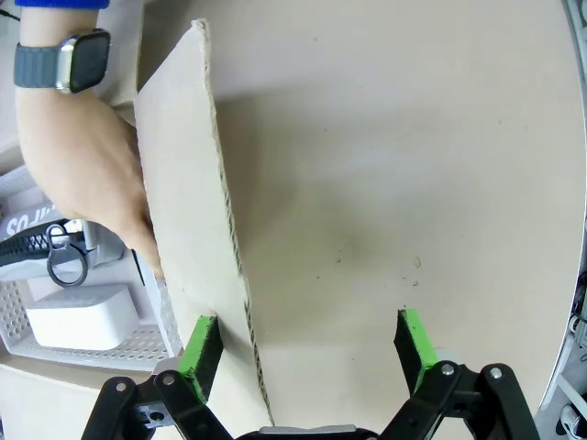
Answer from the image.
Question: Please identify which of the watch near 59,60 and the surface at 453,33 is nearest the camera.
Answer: the watch near 59,60

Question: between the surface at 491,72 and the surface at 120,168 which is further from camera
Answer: the surface at 491,72

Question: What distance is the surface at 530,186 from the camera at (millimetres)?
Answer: approx. 279 mm

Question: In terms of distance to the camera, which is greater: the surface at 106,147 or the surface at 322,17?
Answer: the surface at 322,17

